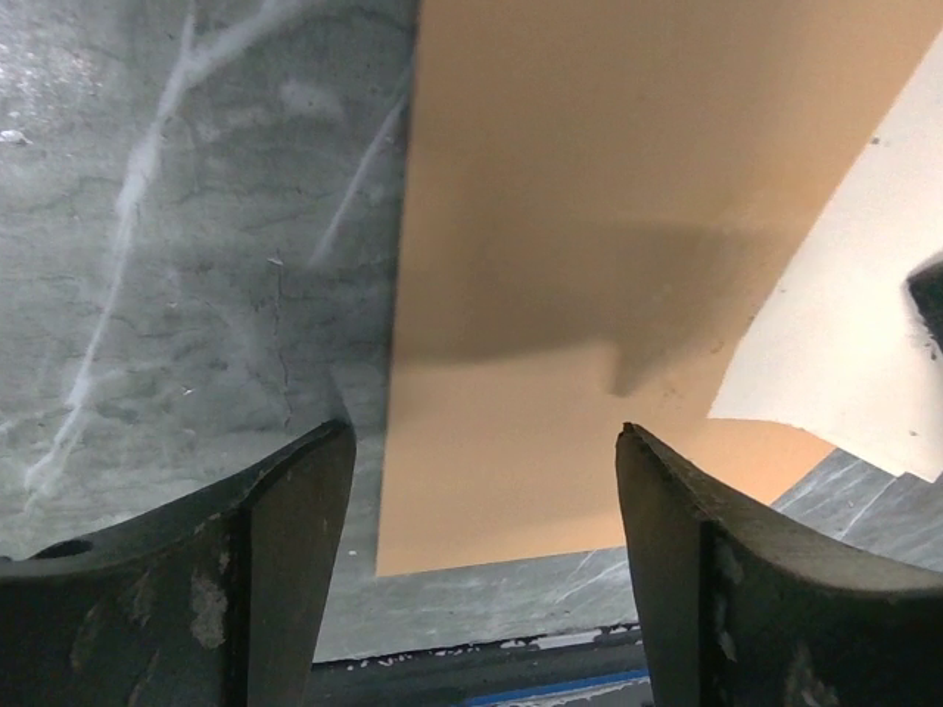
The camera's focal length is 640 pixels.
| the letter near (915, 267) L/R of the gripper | Right |
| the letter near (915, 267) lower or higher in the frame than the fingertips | Higher |
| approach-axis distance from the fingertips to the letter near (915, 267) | 0.03 m |
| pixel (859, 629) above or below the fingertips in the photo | Below |
